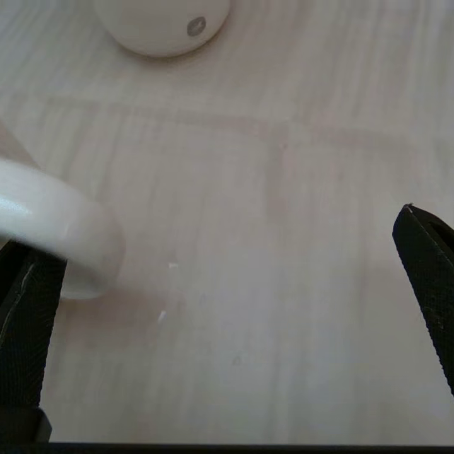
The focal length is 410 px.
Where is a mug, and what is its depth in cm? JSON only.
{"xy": [158, 27], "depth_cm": 18.1}
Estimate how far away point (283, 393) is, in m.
0.137
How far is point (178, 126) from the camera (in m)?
0.187
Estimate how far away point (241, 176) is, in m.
0.173
